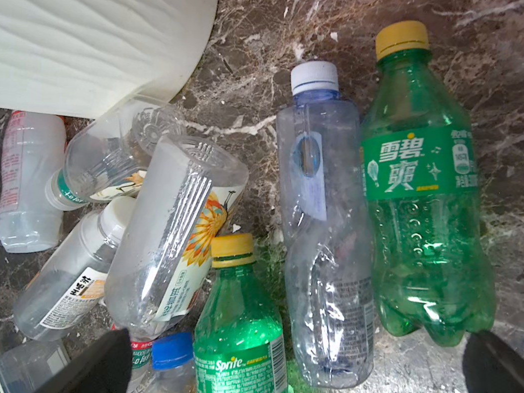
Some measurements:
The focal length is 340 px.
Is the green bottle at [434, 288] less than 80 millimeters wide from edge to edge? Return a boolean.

True

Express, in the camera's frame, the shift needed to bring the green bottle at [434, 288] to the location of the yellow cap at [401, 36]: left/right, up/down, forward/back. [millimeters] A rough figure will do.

Left 7 millimeters, up 124 millimeters, forward 29 millimeters

